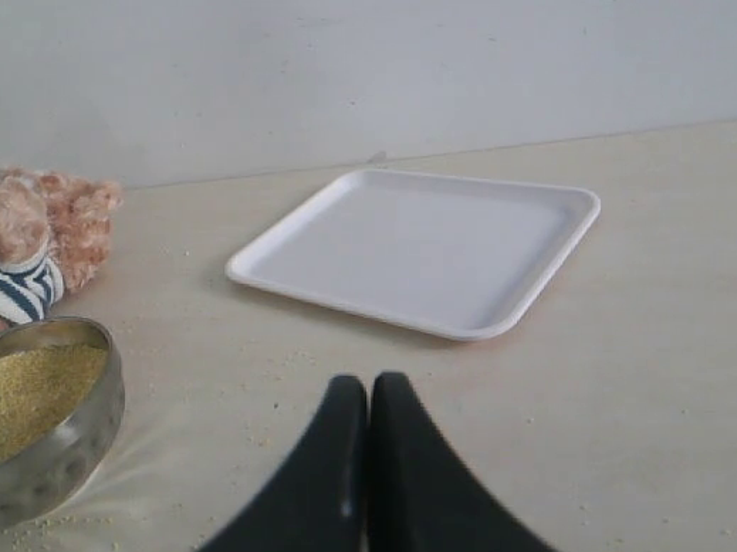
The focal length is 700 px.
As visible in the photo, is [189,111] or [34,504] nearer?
[34,504]

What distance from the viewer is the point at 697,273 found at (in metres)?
0.448

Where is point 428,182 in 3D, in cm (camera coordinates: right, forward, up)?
(5.4, 63.3, 8.6)

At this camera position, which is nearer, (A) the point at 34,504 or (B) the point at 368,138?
(A) the point at 34,504

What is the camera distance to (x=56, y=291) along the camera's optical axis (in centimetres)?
57.0

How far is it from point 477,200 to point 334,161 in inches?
7.54

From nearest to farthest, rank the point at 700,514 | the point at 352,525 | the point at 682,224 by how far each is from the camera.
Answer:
1. the point at 352,525
2. the point at 700,514
3. the point at 682,224

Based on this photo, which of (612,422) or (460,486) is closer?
(460,486)

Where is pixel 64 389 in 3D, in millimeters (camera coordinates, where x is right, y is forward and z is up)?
(-183, 430, -68)

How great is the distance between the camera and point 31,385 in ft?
1.449

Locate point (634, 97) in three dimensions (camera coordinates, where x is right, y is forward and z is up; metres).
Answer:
(0.235, 0.615, 0.159)

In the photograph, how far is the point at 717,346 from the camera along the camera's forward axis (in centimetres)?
39.1

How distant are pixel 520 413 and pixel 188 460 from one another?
7.55 inches

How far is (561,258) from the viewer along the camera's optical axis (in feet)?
1.567

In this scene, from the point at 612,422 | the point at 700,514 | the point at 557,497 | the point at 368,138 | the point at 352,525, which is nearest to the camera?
the point at 352,525

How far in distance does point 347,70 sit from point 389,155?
0.096 m

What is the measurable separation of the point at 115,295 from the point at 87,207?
7.8cm

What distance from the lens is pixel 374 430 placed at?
0.097 meters

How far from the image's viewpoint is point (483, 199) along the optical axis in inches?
23.17

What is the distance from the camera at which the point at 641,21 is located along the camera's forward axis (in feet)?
1.880

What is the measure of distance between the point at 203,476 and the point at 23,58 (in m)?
0.530

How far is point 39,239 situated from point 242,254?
0.154m

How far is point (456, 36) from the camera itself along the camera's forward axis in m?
0.613
